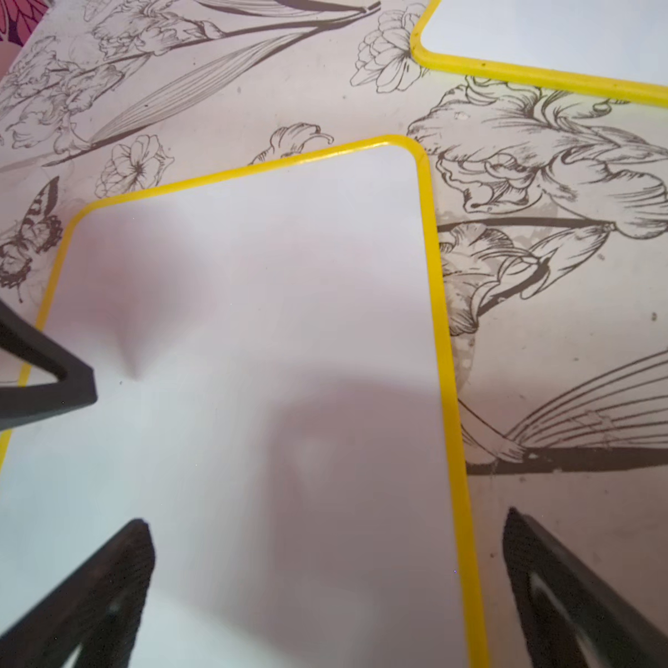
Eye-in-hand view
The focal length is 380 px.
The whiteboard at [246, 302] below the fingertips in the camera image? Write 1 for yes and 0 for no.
0

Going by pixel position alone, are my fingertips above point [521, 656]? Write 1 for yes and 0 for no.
1

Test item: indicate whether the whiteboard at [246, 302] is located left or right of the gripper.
Left

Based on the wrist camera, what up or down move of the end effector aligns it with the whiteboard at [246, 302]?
1.9 centimeters up

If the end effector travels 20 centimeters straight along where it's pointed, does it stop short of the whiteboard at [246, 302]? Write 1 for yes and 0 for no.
0

